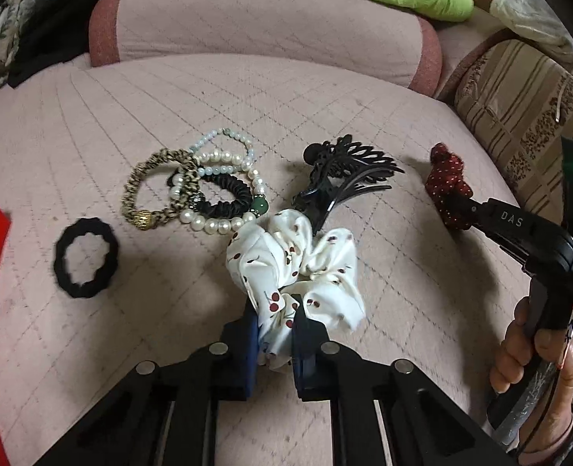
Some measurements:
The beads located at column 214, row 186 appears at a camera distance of 17.1 centimeters.
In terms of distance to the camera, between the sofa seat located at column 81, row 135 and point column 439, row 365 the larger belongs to the sofa seat located at column 81, row 135.
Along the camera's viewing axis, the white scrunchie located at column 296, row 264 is 11.4 centimeters out.
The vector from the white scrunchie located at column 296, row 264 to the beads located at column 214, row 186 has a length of 9.5 centimeters.
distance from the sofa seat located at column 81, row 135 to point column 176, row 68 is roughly 17.7 centimeters
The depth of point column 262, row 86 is 26.0 centimeters.
